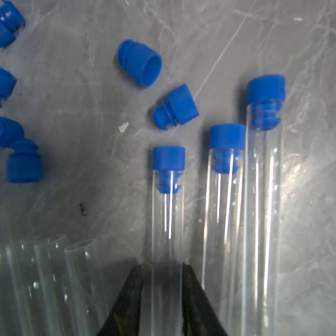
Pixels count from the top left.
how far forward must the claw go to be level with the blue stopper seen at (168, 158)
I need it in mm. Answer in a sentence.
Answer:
The gripper's remaining advance to be level with the blue stopper seen at (168, 158) is 17 mm.
